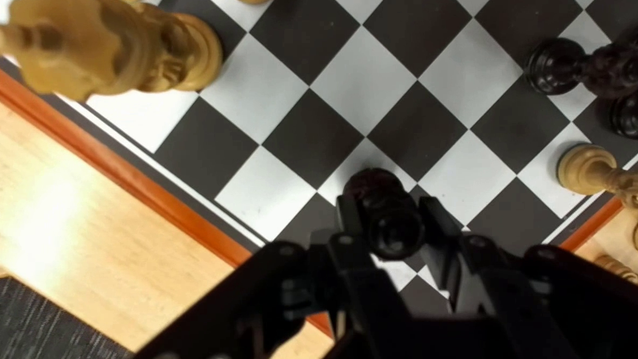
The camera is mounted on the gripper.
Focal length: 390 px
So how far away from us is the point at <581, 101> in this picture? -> roughly 21.1 centimeters
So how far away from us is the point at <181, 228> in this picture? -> roughly 23.0 centimeters
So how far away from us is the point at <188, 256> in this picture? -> roughly 24.7 centimeters
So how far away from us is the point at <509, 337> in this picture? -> roughly 7.9 centimeters
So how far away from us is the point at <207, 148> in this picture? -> roughly 21.1 centimeters
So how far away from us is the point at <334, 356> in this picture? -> roughly 8.3 centimeters
